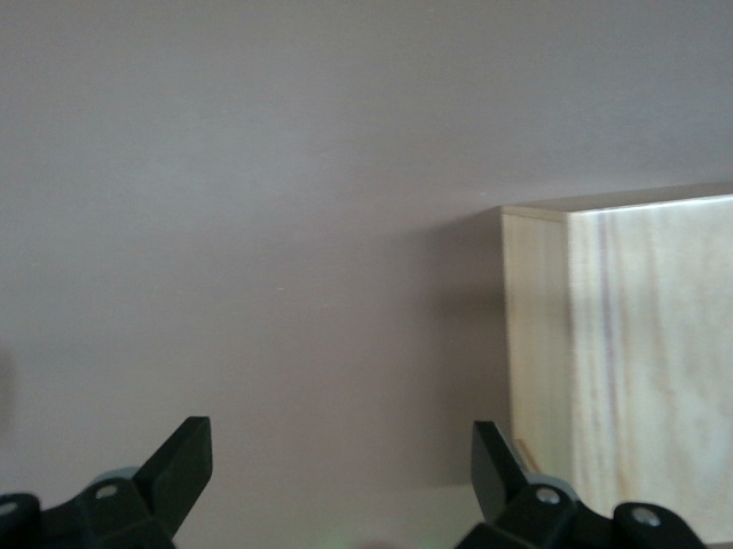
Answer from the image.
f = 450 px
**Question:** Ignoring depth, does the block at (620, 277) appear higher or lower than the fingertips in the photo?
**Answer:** higher

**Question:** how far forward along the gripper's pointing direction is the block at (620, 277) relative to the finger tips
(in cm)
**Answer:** about 22.7 cm

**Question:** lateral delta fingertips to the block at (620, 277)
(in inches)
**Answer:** 9.0 in right

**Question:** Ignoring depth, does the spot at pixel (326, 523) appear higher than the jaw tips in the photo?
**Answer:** no

